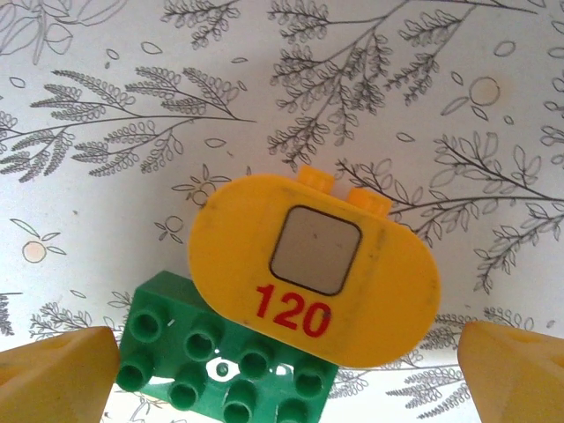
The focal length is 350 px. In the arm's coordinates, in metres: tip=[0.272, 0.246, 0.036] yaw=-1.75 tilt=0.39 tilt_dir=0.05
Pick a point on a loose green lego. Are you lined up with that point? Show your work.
Loose green lego: at (220, 366)
Going straight down, the gripper lands at: (288, 342)
Offset right in the picture ≈ -0.021 m
Offset up in the picture ≈ -0.011 m
Picture right, in the arm's axes = (cos(yaw), sin(yaw)) = (cos(-1.75), sin(-1.75)) = (-0.178, -0.984)
Picture up, in the arm's axes = (-sin(yaw), cos(yaw)) = (0.984, -0.178)
Move = offset right × picture right + offset up × picture up = -0.021 × (-0.178, -0.984) + (-0.011) × (0.984, -0.178) = (-0.007, 0.023) m
Target = tip + move = (0.272, 0.246) + (-0.007, 0.023) = (0.265, 0.269) m
Length of the move = √((-0.007)² + 0.023²) = 0.024 m
Lined up (within 0.02 m)? 0.024 ≥ 0.02, so no
